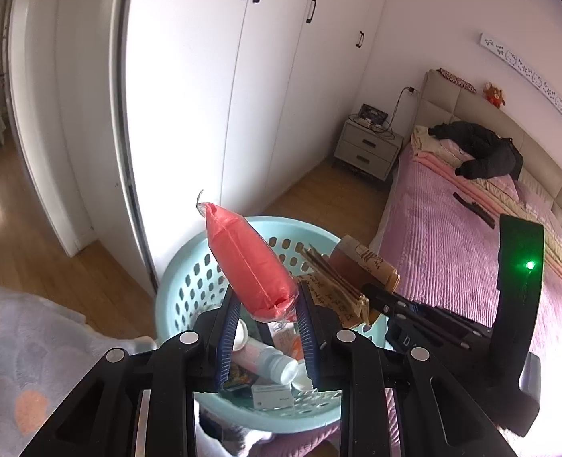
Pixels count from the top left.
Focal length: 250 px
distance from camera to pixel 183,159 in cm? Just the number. 60.5
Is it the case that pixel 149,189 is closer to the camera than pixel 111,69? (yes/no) No
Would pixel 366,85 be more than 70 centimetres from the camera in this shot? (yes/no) Yes
